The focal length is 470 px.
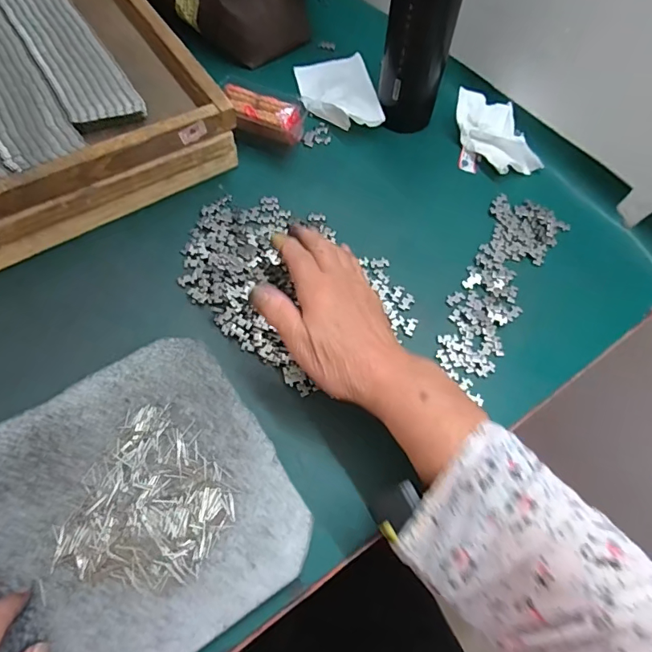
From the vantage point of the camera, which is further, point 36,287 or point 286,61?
point 286,61

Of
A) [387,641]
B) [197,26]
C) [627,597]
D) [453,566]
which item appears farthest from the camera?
[197,26]

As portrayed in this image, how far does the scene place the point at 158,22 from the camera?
1.558 feet

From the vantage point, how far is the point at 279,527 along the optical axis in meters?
0.33

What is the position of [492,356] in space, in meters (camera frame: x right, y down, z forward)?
(0.144, 0.027, 0.409)

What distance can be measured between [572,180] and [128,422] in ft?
1.61

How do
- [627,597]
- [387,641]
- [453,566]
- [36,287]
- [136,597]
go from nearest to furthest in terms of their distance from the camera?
[627,597] < [453,566] < [136,597] < [36,287] < [387,641]

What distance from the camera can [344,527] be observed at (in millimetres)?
339

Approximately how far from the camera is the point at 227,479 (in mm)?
343

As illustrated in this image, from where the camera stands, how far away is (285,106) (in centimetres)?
47.6

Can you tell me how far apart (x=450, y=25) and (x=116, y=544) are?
0.52 meters

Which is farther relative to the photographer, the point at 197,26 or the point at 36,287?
the point at 197,26

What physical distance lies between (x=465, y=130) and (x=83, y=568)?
530 millimetres

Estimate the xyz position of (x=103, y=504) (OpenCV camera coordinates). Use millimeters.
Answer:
(-155, 125, 329)

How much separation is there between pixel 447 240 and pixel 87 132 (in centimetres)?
34.7

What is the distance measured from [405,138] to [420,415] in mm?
360

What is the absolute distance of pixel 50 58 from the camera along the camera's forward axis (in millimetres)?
446

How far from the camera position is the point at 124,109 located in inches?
16.53

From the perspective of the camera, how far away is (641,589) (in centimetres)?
23.4

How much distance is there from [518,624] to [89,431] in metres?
0.31

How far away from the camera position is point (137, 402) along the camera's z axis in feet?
1.21

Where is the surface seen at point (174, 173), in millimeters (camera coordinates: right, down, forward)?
(-142, -144, 444)
